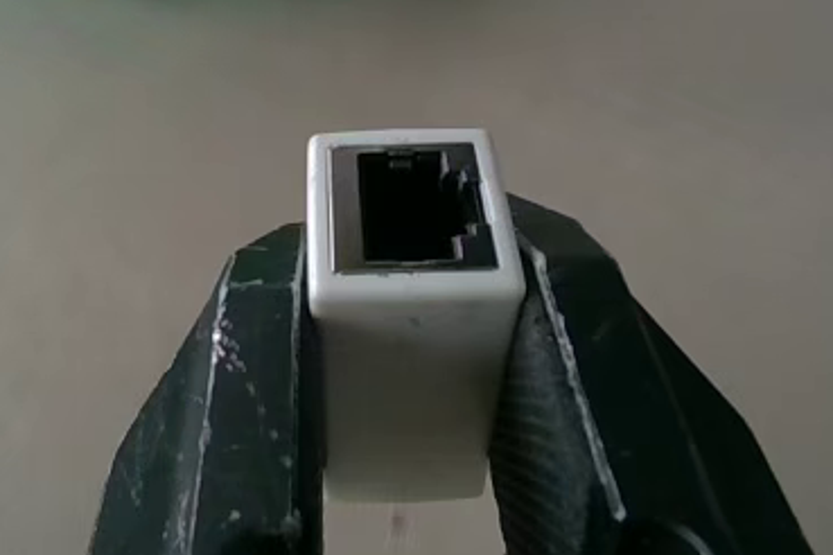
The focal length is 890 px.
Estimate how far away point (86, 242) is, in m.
0.148
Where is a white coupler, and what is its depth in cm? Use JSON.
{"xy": [411, 294], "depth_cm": 7.3}
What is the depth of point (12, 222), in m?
0.152
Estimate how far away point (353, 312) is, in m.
0.073
